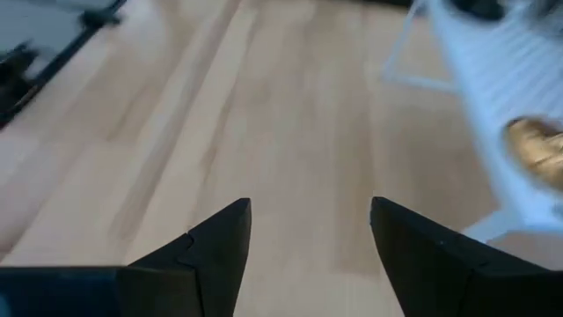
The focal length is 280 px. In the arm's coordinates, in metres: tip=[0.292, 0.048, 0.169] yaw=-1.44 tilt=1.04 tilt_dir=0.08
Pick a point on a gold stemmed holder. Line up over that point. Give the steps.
Gold stemmed holder: at (532, 133)
Going straight down, the gripper lands at: (277, 306)
Offset right in the image ≈ 0.164 m
Offset up in the image ≈ 0.082 m
Image right, in the arm's axes = (cos(yaw), sin(yaw)) = (cos(-1.44), sin(-1.44)) = (0.130, -0.991)
Image up, in the arm's axes = (-sin(yaw), cos(yaw)) = (0.991, 0.130)
Move = offset right × image right + offset up × image up = 0.164 × (0.130, -0.991) + 0.082 × (0.991, 0.130) = (0.103, -0.152) m
New position = tip + move = (0.292, 0.048) + (0.103, -0.152) = (0.395, -0.104) m
Distance to move = √(0.103² + (-0.152)²) = 0.184 m
Lined up to begin with (within 0.02 m)? 0.184 ≥ 0.02, so no
